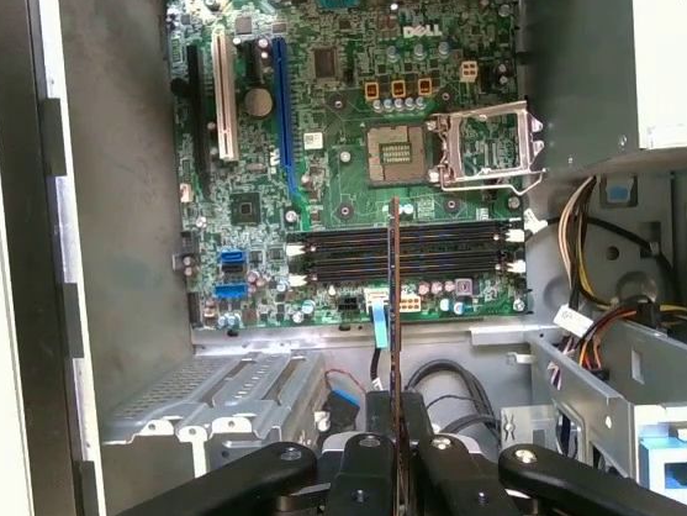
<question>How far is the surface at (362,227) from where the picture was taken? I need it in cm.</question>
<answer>That's 34.6 cm.</answer>
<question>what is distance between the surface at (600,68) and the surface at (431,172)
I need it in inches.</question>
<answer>5.2 in</answer>
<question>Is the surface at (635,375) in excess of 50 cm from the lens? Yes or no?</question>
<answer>no</answer>
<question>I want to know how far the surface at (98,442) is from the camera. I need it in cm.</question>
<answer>21.4 cm, roughly.</answer>
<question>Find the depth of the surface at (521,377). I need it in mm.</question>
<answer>I'd say 356 mm.</answer>
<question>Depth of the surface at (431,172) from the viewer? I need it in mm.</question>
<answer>I'd say 339 mm.</answer>
